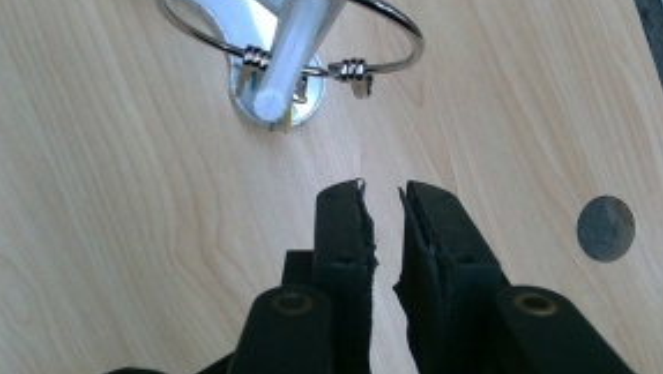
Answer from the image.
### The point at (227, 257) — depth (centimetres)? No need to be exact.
Estimated at 32 centimetres.

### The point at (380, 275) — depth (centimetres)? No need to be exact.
Estimated at 33 centimetres.

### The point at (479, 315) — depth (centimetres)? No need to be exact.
Estimated at 8 centimetres.

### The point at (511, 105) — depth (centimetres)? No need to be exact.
Estimated at 35 centimetres.

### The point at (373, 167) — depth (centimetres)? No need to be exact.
Estimated at 33 centimetres.

